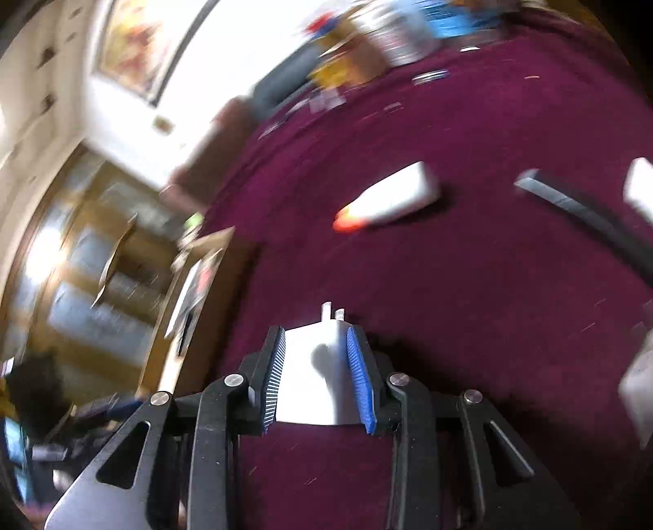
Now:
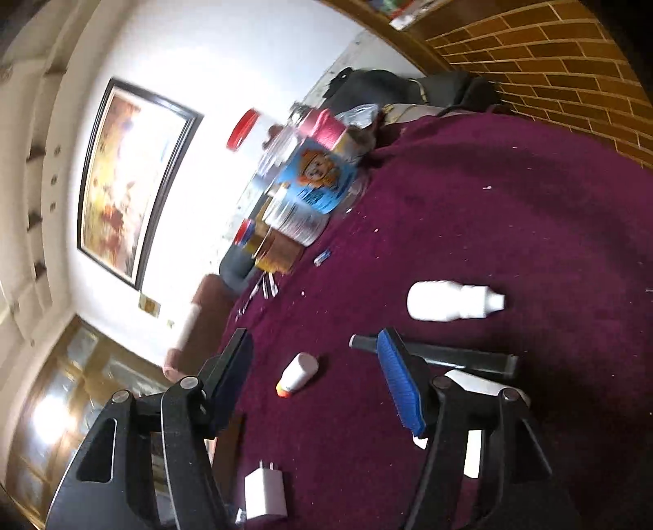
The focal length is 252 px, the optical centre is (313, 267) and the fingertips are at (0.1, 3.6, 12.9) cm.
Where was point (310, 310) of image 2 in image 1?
[408, 126]
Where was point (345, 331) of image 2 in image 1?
[490, 168]
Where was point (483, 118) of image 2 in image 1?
out of view
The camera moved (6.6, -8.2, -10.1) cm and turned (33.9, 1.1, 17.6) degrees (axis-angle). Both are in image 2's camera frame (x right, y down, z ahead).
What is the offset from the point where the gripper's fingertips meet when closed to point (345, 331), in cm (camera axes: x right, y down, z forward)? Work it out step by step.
Match in image 1: (490, 168)
Lens distortion: too large to triangulate
Depth by eye ≈ 25.4 cm
Right of the camera ≈ 3.4 cm
Down from the camera ≈ 6.7 cm
Offset = (right, down, depth) - fingertips = (3.4, 6.7, 25.4) - (0.1, 3.6, 12.9) = (3.3, 3.1, 12.5) cm
If I closed now, would that point be between the fingertips? no
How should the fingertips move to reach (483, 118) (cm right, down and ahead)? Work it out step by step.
Match in image 1: out of view, so can't triangulate
Depth by eye ≈ 17.6 cm
Right of the camera ≈ 17.0 cm
Down from the camera ≈ -14.9 cm
Offset = (right, down, depth) - fingertips = (17.0, -14.9, 17.6) - (0.1, 3.6, 12.9) = (16.9, -18.5, 4.7) cm
If I closed now, would that point be between the fingertips? no
